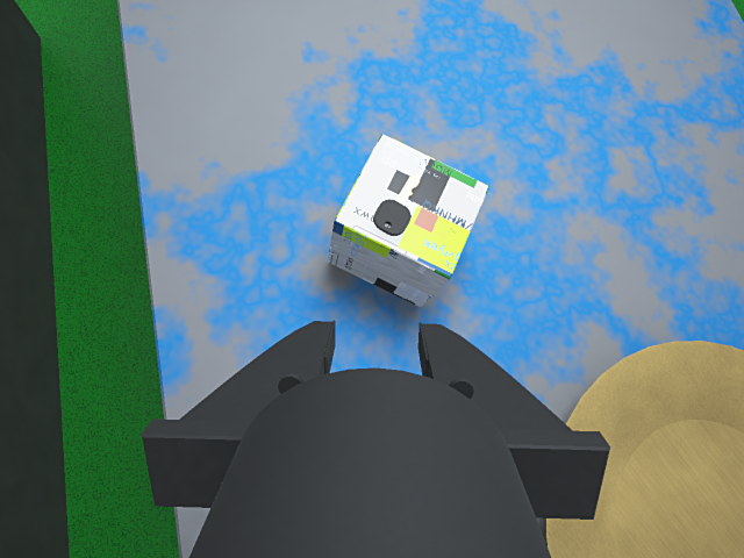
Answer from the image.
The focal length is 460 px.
What's the depth of pixel (675, 159) in this frame? Report lengths in millimetres. Tell me briefly. Answer: The picture puts pixel (675, 159) at a depth of 395 mm.
Looking through the gripper camera, what's the vertical distance between the gripper's aim line and the plate located at (664, 457)? Report lengths in millimetres. Use a full sentence. Answer: Aligning the fingers with the plate located at (664, 457), as seen in the wrist camera, takes a vertical move of 145 mm down.
What do the fingertips have to move, sideways, up/down and forward/back, to reach the key located at (395, 210)? Report lengths in millimetres. Use a full sentence. Answer: The end effector reaches the key located at (395, 210) with its fingertips after moving 10 mm right, 24 mm up and 109 mm forward.
Range to the plate located at (664, 457)? Report lengths in millimetres. Use a full sentence. Answer: The depth at the plate located at (664, 457) is 311 mm.
If the gripper moves 300 mm in the direction it points, is it still short of pixel (419, 198), or not? (yes/no) Answer: no
How far is the box located at (428, 228) laterally from where the fingertips are? Report lengths in millimetres. Use a full sentence. Answer: The lateral move that lines the hand up with the box located at (428, 228) is 28 mm right.
In the image seen by the wrist camera, must the arm shift upward or downward to aim at the box located at (428, 228)? Use a full sentence. Answer: In the camera picture, the vertical way to aim at the box located at (428, 228) is up.
